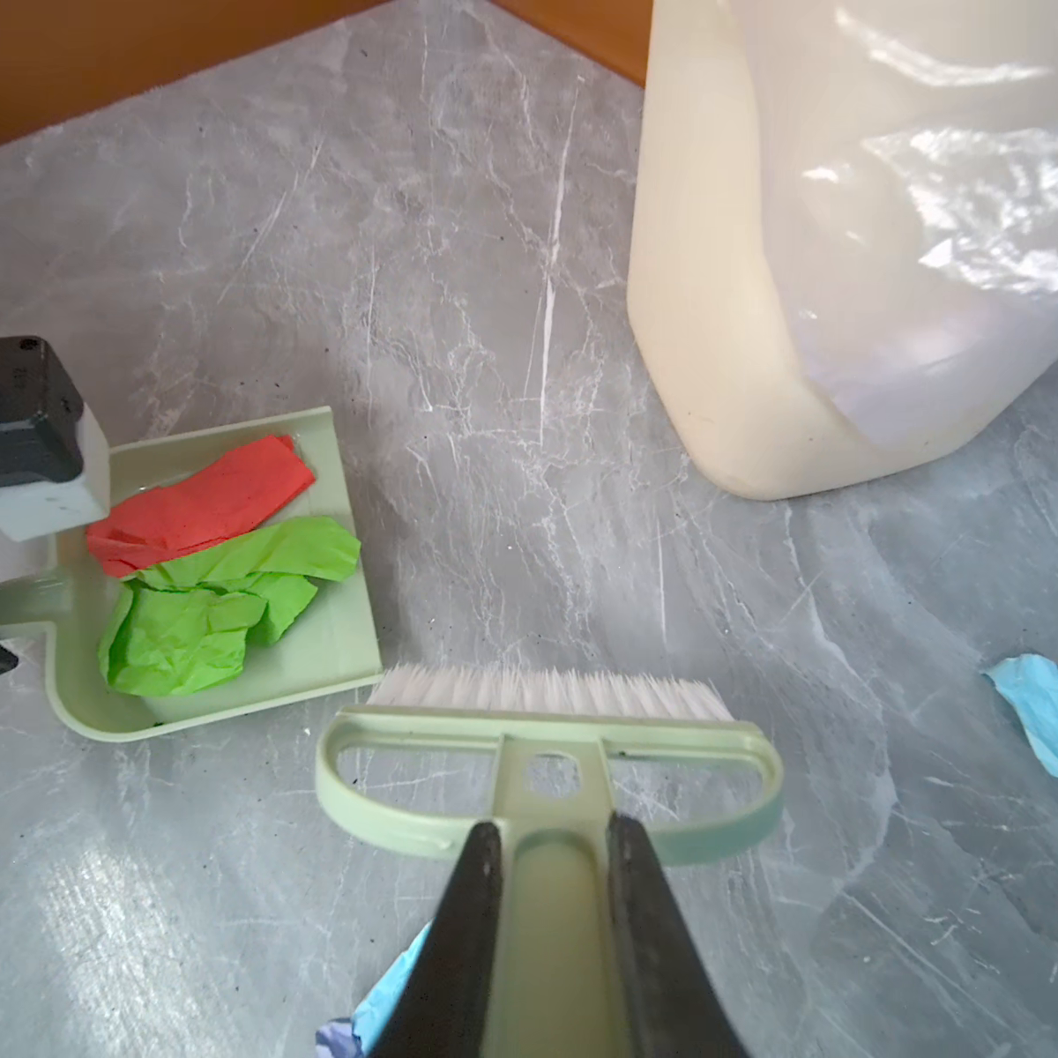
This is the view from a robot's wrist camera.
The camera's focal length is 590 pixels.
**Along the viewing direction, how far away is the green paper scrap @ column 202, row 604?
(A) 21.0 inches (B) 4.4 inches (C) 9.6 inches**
C

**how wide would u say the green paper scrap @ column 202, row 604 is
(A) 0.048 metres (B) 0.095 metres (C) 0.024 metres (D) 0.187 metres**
A

